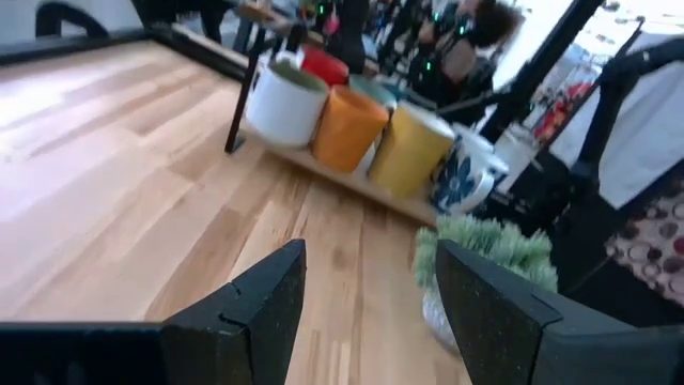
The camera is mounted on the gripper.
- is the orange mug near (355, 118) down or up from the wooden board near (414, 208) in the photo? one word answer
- up
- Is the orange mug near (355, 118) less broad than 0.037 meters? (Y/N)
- N
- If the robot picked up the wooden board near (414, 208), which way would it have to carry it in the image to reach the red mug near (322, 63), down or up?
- up
